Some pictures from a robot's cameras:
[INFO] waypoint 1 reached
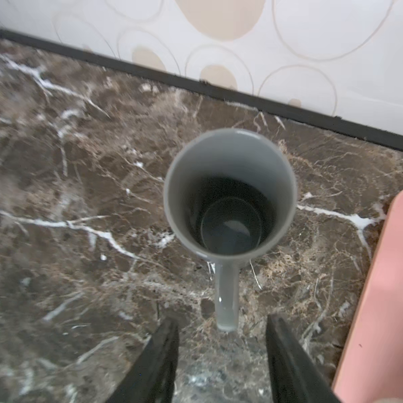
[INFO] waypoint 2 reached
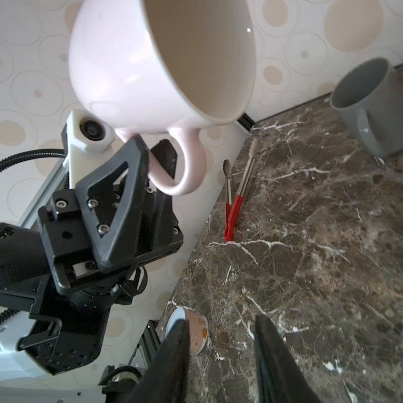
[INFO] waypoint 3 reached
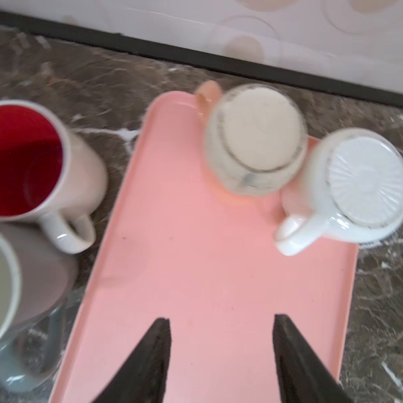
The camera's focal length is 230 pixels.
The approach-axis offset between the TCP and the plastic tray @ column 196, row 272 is 123 millimetres.
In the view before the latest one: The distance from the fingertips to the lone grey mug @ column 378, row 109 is 334 millimetres.
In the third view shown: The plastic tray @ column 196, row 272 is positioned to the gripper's left.
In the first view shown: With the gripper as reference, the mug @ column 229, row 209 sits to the right.
